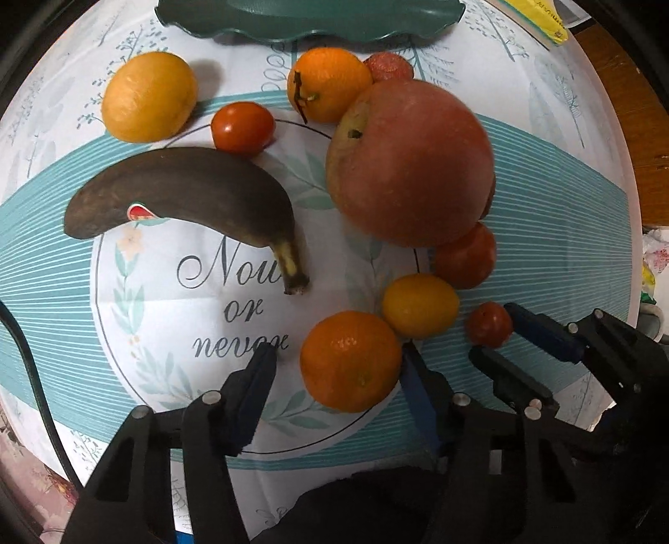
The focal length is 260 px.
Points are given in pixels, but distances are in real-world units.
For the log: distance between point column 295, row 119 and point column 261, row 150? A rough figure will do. Around 1 inch
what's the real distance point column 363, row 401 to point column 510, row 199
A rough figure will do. Around 6 inches
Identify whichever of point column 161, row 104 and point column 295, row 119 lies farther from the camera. Point column 295, row 119
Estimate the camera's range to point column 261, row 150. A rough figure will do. Around 4 inches
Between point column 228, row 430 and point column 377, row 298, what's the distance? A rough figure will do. Around 4 inches
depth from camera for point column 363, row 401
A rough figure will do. Around 4 inches
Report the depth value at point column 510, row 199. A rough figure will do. Around 5 inches
